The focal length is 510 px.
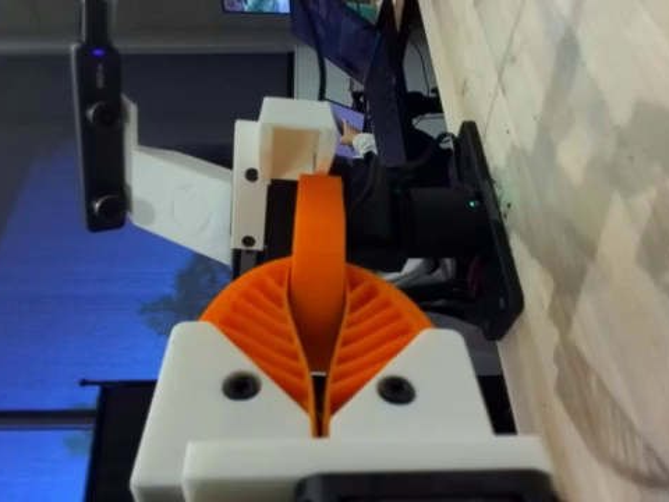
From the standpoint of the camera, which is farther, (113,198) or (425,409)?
(113,198)

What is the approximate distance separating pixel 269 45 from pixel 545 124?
3.612m

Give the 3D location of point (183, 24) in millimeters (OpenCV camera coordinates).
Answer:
(-1101, -1649, 3620)

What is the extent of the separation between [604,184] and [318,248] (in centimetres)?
21.1

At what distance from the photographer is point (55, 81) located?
3053 millimetres

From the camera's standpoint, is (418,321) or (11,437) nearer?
(418,321)

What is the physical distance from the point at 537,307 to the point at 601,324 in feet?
0.263

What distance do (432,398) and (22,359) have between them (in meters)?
2.657

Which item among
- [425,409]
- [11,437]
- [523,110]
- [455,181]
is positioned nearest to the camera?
[425,409]

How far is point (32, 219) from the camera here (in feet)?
8.565

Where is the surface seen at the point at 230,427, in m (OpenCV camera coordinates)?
(-0.021, 0.035, 0.101)

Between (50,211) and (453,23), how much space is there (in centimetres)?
264.1

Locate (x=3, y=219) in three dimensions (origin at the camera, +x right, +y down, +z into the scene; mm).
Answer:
(-1759, -166, 2599)

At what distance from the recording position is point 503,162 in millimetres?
434

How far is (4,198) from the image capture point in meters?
2.656

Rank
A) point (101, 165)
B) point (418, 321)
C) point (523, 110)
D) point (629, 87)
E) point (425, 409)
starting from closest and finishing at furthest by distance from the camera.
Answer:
point (425, 409)
point (418, 321)
point (629, 87)
point (101, 165)
point (523, 110)

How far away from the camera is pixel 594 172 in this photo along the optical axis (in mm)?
299

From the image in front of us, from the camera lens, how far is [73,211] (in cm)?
265.0

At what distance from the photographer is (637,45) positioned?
25.9 cm

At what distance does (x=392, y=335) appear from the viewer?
0.130 meters

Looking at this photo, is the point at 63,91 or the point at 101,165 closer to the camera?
the point at 101,165

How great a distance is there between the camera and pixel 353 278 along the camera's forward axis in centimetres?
15.2

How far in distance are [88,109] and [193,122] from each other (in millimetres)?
3174
